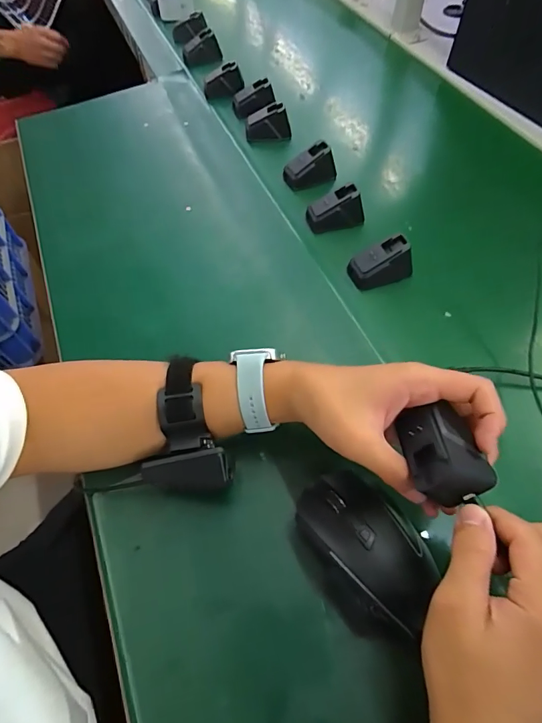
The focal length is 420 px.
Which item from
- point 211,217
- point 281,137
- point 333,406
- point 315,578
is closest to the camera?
point 333,406

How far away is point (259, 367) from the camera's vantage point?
1.044ft

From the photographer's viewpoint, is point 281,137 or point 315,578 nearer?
point 315,578

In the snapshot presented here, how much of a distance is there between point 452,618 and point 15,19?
1.628 metres

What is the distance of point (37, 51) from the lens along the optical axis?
1.078m

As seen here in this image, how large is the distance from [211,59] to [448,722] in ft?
3.111

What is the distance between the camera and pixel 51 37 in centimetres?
108.3

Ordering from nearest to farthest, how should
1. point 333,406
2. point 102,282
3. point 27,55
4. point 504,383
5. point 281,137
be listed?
point 333,406
point 504,383
point 102,282
point 281,137
point 27,55

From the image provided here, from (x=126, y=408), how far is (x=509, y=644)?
0.947ft

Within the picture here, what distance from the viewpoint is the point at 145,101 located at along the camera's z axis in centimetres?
68.8

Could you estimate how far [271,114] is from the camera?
0.611m

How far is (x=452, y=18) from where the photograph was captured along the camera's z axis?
2.818ft

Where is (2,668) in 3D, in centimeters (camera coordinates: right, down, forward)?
(-17.2, 19.7, 26.7)

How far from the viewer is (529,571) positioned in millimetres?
222

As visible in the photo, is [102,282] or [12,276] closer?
[102,282]

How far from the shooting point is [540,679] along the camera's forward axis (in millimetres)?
201

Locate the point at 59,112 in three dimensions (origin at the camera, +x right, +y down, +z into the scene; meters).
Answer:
(-0.344, -0.406, 0.678)

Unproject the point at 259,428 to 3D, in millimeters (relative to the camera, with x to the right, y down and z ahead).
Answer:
(-9, 53, 328)

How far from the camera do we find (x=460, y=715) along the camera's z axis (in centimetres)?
21.1

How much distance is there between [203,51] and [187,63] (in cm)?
3.6

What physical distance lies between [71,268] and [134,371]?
228mm

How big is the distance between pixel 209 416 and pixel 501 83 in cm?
72.0

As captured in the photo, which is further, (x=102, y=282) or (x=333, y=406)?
(x=102, y=282)
